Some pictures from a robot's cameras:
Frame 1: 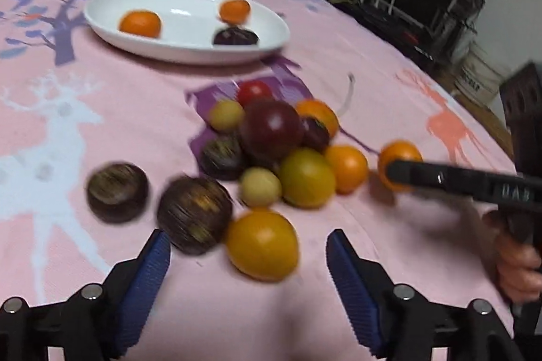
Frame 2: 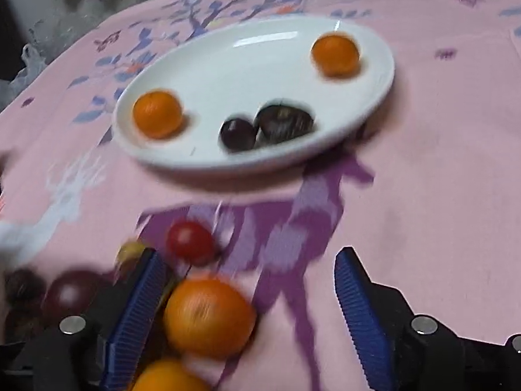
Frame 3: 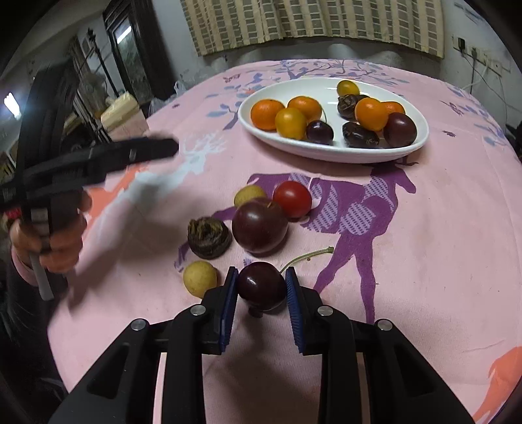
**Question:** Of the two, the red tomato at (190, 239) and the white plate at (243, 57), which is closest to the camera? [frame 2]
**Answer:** The red tomato.

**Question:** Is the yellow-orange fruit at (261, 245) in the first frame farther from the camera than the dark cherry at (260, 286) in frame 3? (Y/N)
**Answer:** Y.

